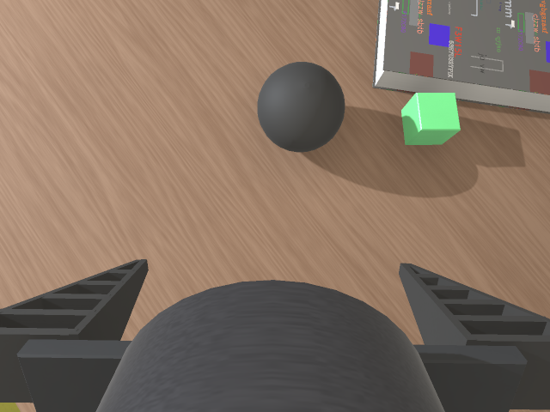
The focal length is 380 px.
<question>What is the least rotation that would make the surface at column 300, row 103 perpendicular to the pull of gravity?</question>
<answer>Approx. 23 deg</answer>
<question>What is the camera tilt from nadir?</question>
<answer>Approx. 13 deg</answer>
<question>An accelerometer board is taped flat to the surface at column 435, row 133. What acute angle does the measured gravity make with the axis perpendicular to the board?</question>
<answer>Approx. 88 deg</answer>
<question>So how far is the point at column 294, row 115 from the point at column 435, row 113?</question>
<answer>Approx. 11.9 centimeters</answer>
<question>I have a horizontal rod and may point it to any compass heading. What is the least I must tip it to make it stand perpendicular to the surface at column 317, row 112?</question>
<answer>Approx. 55 deg</answer>
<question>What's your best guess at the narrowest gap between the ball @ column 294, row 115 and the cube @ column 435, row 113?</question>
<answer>Approx. 6.0 centimeters</answer>
